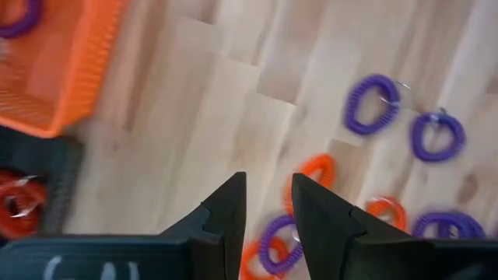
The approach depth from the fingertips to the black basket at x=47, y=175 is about 10 centimeters.
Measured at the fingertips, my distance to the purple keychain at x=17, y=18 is 25 centimeters.
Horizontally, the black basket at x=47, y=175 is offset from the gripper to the left.
